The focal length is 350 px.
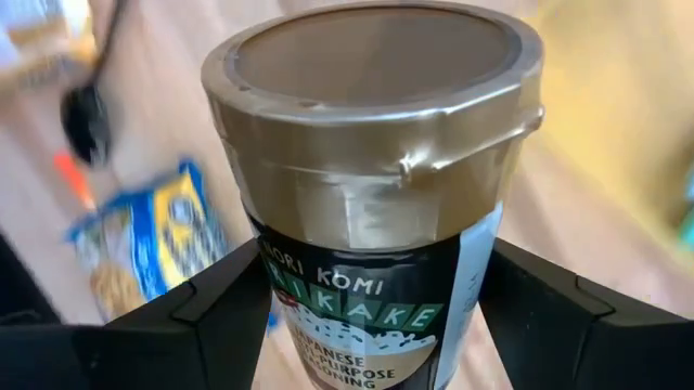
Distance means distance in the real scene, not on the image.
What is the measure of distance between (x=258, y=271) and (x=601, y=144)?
22.2cm

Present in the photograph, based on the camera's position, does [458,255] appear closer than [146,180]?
Yes

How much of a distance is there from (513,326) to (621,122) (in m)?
0.19

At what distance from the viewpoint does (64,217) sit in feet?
0.97

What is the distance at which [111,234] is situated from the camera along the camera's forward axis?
9.67 inches

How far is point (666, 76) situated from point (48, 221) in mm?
458

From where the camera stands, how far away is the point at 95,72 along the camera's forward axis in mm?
257

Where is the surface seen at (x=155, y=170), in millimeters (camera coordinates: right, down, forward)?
(-146, -17, 271)

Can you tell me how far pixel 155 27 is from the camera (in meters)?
0.25

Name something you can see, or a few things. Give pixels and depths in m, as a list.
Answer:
- furikake jar (373, 185): 0.050 m

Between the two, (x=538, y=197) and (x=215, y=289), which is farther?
(x=538, y=197)

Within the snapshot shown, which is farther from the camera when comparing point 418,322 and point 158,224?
point 158,224

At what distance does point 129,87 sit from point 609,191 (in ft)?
1.10

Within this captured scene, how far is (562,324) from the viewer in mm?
71

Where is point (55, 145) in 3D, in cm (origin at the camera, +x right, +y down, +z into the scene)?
(-23.3, -3.8, 28.1)

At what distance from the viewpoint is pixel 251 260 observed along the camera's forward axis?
0.283 feet

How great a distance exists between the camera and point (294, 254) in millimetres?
64

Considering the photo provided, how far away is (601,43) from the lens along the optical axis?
0.20 metres
